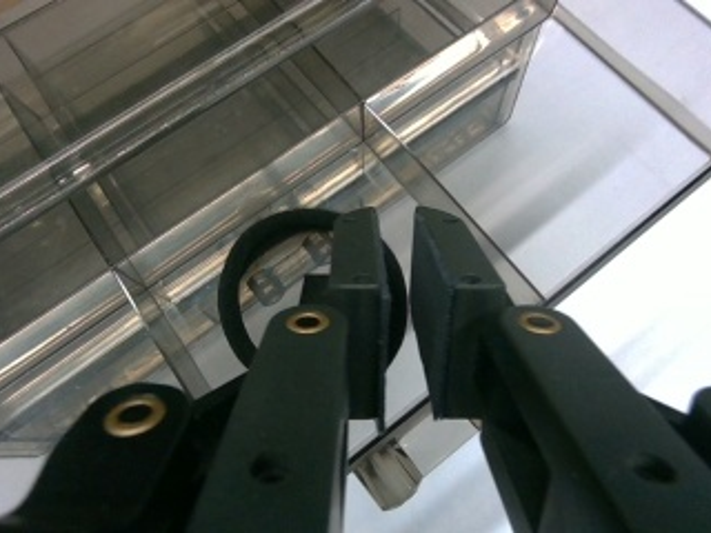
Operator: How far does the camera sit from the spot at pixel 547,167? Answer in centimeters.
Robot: 21.0cm or so.
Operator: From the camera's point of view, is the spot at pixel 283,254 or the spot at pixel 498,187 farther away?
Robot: The spot at pixel 498,187 is farther.
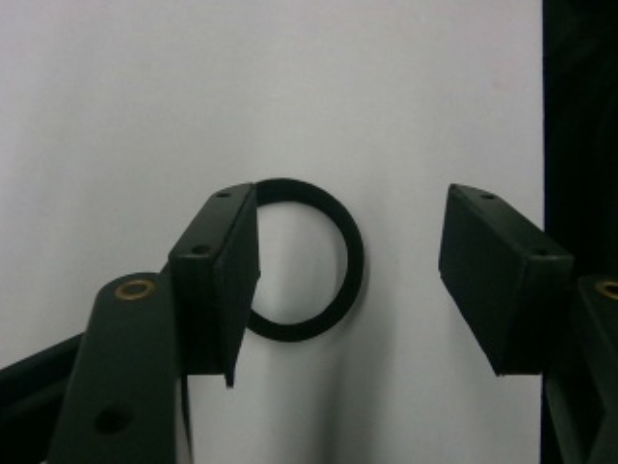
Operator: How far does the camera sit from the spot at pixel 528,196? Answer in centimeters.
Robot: 14.2cm or so.
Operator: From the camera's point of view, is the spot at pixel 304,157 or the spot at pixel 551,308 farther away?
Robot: The spot at pixel 304,157 is farther.
